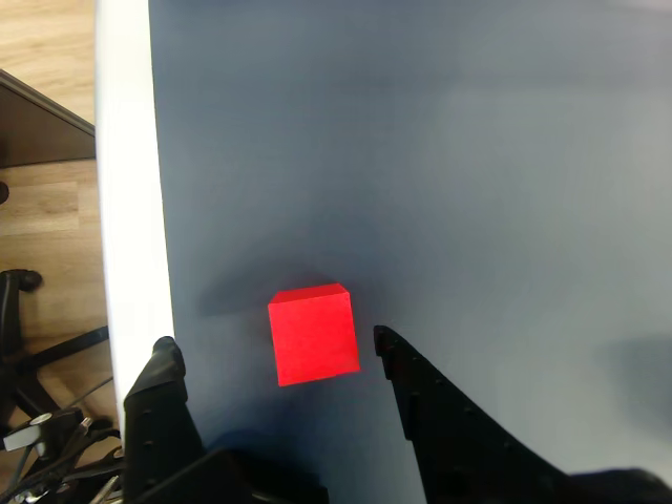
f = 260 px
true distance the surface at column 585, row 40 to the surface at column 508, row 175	0.118 metres
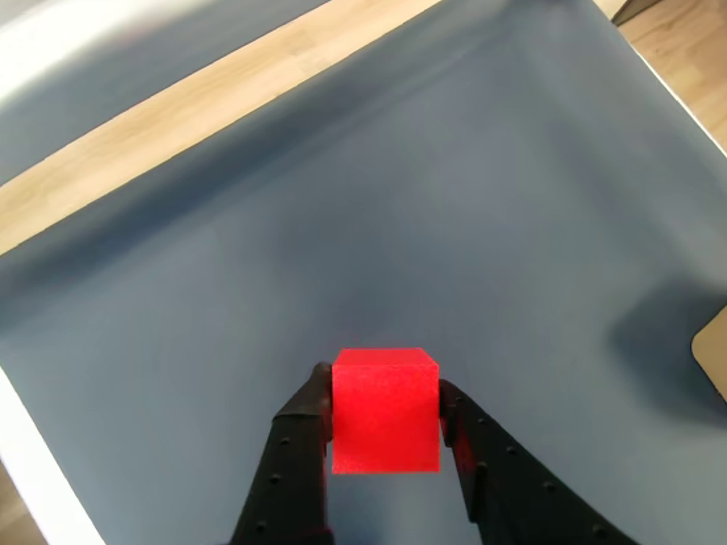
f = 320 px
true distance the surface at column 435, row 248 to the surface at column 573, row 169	0.132 metres
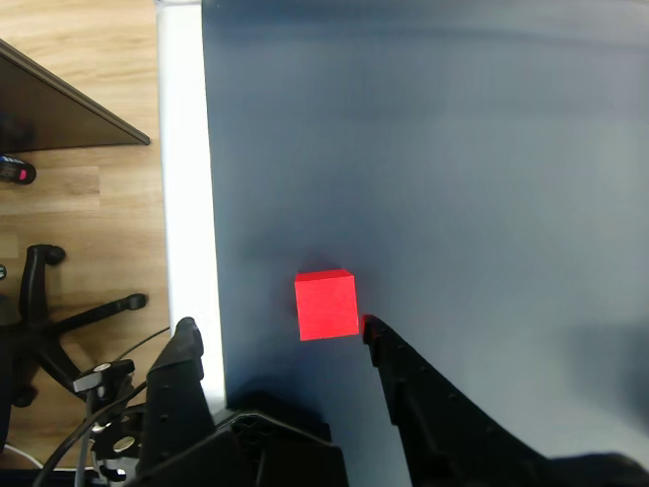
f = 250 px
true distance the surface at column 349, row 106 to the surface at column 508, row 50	0.144 metres
